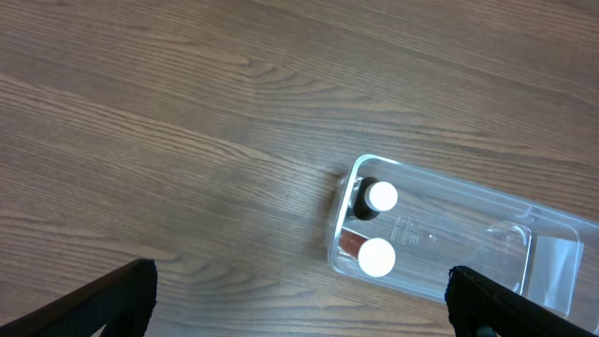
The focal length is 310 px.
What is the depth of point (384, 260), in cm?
27.5
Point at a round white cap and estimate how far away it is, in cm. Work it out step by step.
Position in the image: (377, 252)
Edges: (357, 257), (395, 257)
Span in pixels = 395 − 357 = 38 px
Real span ≈ 3.4 cm
Depth = focal length × real span ÷ span in pixels = 310 × 3.4 ÷ 38 = 27.7 cm
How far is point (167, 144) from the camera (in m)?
0.41
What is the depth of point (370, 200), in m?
0.31
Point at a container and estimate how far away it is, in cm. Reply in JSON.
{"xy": [454, 224], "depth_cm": 43.4}
